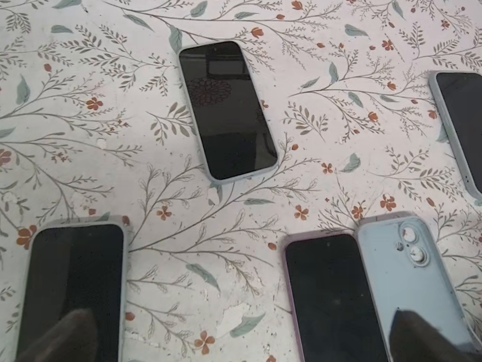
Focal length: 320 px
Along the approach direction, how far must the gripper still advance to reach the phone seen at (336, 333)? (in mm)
About 107 millimetres along the axis.
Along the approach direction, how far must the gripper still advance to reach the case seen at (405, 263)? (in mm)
About 160 millimetres along the axis.
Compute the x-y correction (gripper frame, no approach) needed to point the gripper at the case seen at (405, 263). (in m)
The in-plane displacement from the gripper axis to the case seen at (405, 263) amounts to 0.157 metres right and 0.140 metres down.
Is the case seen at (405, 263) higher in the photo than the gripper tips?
Yes.
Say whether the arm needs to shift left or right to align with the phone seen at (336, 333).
Right.
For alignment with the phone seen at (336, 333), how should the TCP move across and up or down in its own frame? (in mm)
Aligning the claw with the phone seen at (336, 333) in the tool frame takes 80 millimetres right and 158 millimetres down.
